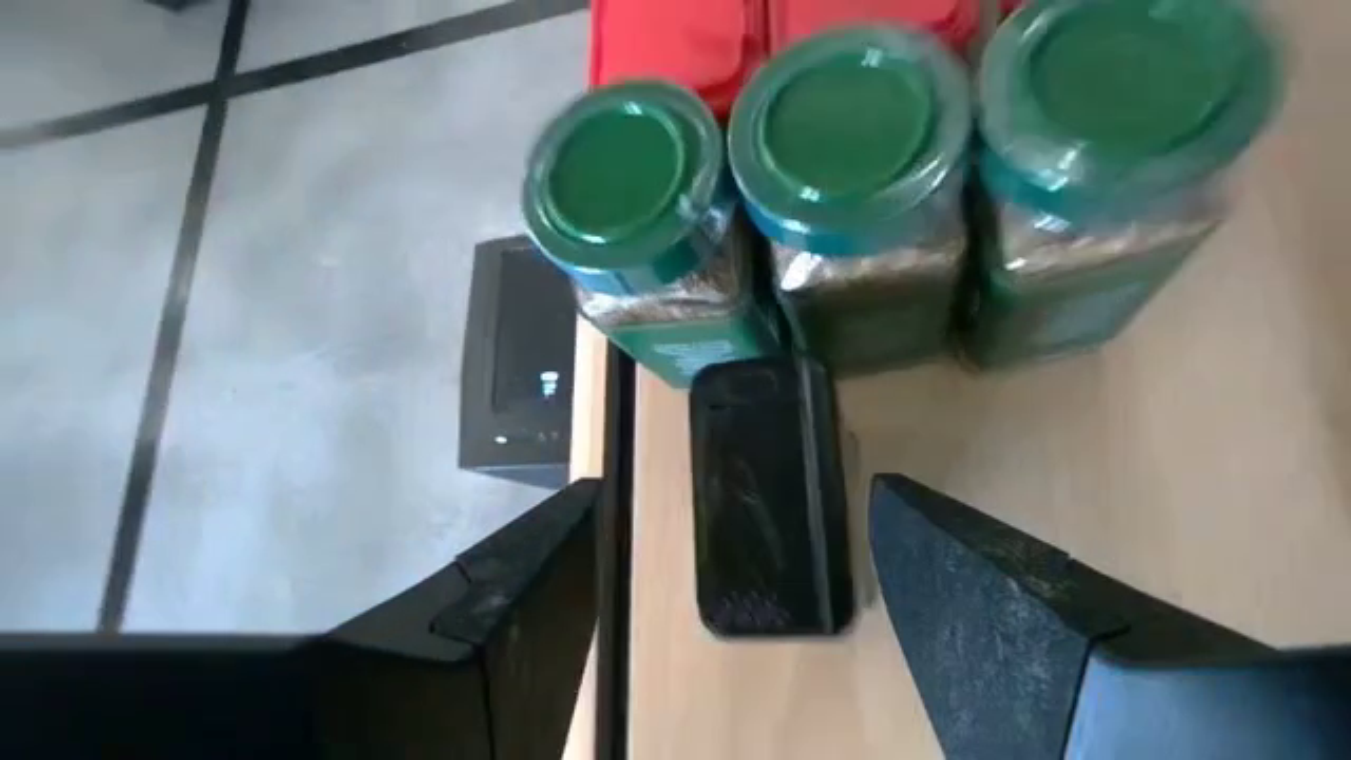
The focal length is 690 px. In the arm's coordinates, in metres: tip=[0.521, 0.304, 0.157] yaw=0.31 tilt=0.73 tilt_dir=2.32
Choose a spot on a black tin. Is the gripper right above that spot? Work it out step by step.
Black tin: pixel (771, 495)
Going straight down, the gripper lands at: (782, 523)
Error right in the image ≈ -0.002 m
Error up in the image ≈ 0.006 m
Image right, in the arm's axes = (cos(yaw), sin(yaw)) = (cos(0.31), sin(0.31)) = (0.952, 0.305)
Image up, in the arm's axes = (-sin(yaw), cos(yaw)) = (-0.305, 0.952)
Move = error right * image right + error up * image up = -0.002 * (0.952, 0.305) + 0.006 * (-0.305, 0.952) = (-0.004, 0.005) m
New position = tip + move = (0.521, 0.304) + (-0.004, 0.005) = (0.517, 0.309) m
Length of the move = sqrt((-0.004)^2 + 0.005^2) = 0.006 m
Lined up (within 0.02 m)? 0.006 < 0.02, so yes
